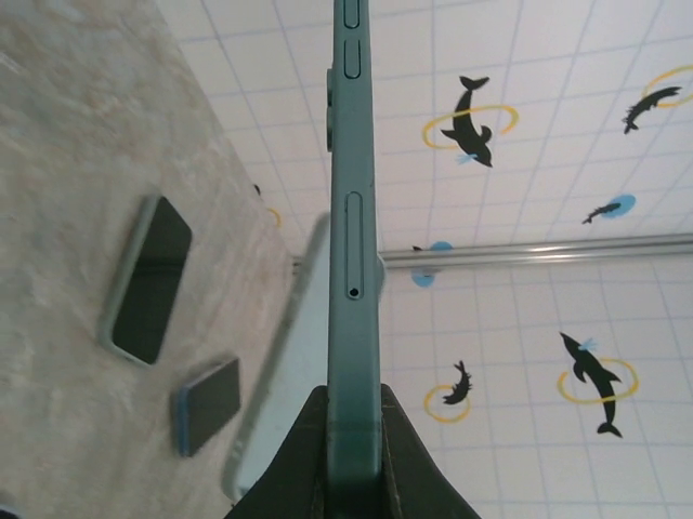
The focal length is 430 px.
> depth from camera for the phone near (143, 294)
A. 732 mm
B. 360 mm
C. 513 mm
B
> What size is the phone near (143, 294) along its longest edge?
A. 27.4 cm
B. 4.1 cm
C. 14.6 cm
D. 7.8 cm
C
